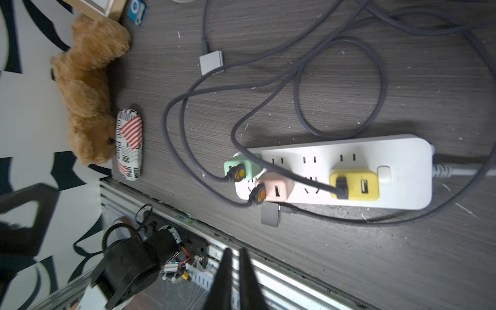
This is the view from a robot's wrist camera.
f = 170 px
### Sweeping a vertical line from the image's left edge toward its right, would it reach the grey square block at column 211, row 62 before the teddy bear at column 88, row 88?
No

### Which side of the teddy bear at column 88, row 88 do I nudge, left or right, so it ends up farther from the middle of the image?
Right

